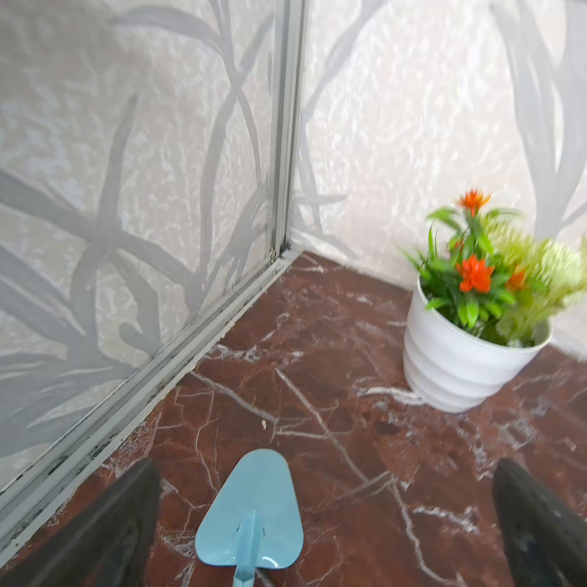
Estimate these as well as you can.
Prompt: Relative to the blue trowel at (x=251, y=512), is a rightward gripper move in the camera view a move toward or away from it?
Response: away from

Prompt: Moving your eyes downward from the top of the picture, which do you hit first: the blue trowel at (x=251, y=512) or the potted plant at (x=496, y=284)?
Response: the potted plant

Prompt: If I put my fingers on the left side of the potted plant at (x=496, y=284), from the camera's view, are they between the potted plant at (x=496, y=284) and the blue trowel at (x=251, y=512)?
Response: yes

